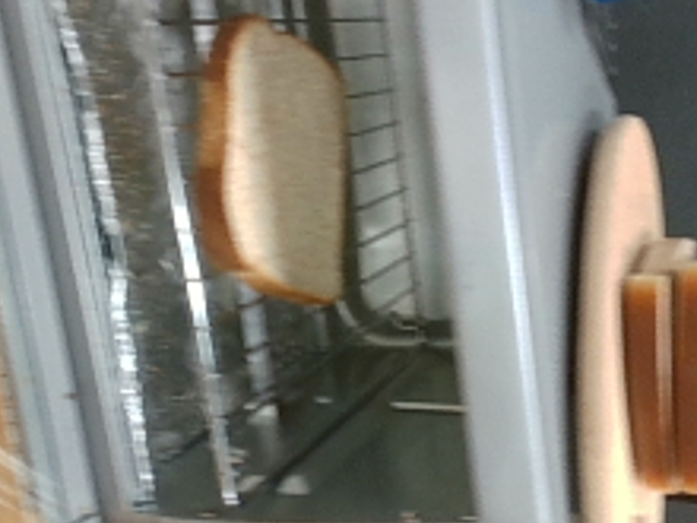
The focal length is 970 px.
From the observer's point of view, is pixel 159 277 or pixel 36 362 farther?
pixel 159 277

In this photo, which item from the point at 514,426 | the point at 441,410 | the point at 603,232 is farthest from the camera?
the point at 441,410

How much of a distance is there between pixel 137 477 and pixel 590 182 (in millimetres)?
212

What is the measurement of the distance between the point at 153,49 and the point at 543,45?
0.486 feet

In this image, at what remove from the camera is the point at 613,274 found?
35.9 cm

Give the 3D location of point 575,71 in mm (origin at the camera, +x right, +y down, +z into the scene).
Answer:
(91, -76, 395)

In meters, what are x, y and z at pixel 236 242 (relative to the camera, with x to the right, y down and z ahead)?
(-0.040, -0.007, 0.345)

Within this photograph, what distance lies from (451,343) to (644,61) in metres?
0.220

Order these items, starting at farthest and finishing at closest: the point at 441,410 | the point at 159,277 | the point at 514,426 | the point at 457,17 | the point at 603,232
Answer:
the point at 441,410 > the point at 159,277 > the point at 603,232 > the point at 514,426 > the point at 457,17

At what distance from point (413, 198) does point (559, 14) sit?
17.8 centimetres

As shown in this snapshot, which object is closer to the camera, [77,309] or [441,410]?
[77,309]

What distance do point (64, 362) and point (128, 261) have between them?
4.6 cm

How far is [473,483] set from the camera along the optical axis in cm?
34.3

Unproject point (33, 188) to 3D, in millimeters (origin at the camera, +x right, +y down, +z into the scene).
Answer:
(-118, -27, 358)

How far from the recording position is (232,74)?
34.8cm

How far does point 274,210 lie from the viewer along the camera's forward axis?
1.216ft

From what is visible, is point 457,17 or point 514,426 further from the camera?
point 514,426

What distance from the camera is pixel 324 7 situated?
1.642ft

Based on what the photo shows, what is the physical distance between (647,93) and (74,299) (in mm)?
395

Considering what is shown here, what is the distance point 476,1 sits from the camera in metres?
0.305

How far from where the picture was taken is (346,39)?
511mm

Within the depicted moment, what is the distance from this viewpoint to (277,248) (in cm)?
37.2

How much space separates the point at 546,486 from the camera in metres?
0.339
